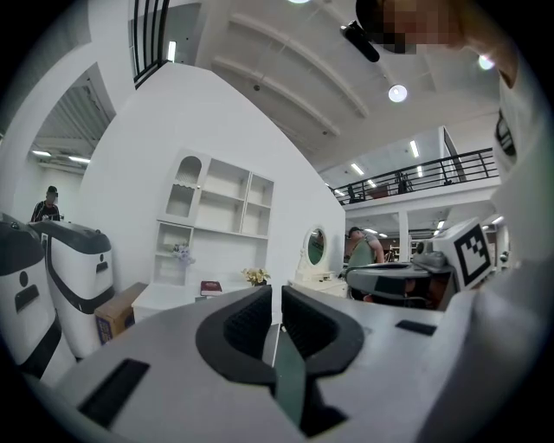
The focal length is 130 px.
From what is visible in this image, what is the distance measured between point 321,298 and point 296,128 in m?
6.024

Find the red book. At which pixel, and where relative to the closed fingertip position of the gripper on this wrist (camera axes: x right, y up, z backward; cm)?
(211, 286), offset (-53.5, -47.2, -83.1)

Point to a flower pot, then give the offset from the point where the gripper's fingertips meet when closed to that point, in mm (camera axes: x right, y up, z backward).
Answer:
[255,275], offset (-171, -369, -880)

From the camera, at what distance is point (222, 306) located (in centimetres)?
6.6

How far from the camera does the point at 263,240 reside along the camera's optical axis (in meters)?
1.396

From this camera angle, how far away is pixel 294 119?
4.334 m

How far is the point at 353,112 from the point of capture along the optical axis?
4009 millimetres

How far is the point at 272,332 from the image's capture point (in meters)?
0.889

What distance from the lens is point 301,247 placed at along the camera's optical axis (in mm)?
1873

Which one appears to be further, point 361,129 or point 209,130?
point 361,129

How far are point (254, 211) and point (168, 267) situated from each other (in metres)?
1.078

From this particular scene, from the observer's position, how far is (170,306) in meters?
0.567

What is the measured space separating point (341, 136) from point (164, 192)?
680.3 centimetres

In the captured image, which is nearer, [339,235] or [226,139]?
[226,139]

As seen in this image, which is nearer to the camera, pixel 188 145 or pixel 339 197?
pixel 188 145

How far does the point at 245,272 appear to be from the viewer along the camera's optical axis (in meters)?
1.026

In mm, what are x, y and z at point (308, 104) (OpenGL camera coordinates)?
(1250, 4601, -3979)

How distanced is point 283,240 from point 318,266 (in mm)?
791

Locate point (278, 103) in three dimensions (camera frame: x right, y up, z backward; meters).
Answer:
(0.070, 4.324, -3.772)
